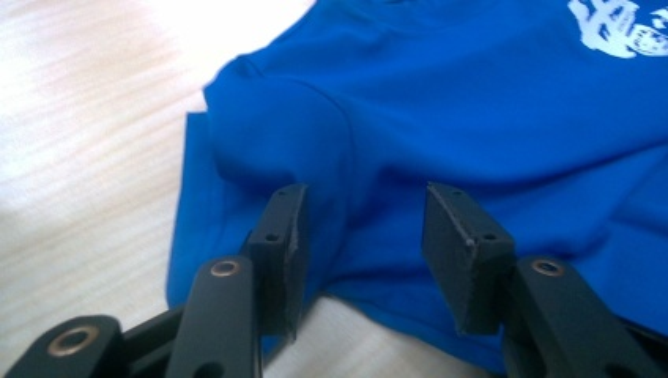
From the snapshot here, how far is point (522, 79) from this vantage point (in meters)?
0.181

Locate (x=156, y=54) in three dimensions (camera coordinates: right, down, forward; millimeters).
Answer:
(-99, -75, 189)

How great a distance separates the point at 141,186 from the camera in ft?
0.485

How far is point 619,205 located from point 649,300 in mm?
40

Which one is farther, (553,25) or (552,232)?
(553,25)

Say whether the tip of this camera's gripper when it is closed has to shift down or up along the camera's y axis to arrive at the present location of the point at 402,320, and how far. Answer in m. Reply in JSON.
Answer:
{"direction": "down", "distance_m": 0.033}

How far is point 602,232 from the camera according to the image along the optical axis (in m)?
0.130

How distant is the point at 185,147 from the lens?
6.14 inches

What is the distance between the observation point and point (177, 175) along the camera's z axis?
0.150 m

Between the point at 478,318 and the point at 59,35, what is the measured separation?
0.254 meters

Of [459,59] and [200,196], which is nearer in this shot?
[200,196]

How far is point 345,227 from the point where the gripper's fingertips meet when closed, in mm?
11

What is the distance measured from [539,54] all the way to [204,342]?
0.217 meters

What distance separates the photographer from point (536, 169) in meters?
0.146

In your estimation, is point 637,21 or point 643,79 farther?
point 637,21

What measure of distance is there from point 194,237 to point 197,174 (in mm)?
34

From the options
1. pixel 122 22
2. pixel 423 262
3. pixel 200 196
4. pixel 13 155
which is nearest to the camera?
pixel 423 262

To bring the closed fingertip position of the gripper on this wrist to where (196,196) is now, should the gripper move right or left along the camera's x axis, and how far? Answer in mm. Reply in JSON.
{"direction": "left", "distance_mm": 64}

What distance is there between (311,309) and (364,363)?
0.083ft

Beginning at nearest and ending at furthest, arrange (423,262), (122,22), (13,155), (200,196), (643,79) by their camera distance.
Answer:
(423,262) → (200,196) → (13,155) → (643,79) → (122,22)

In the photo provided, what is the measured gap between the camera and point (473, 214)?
0.266 feet

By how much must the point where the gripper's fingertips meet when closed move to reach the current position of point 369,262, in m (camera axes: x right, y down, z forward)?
(0.002, 0.017, -0.001)

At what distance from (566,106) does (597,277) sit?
93mm

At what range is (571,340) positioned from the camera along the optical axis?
0.164ft

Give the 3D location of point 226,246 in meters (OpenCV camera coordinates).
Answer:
(-0.038, 0.020, 0.120)

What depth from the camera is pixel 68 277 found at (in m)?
0.128

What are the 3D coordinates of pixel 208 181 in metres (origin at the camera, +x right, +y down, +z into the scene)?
(-0.051, -0.003, 0.139)
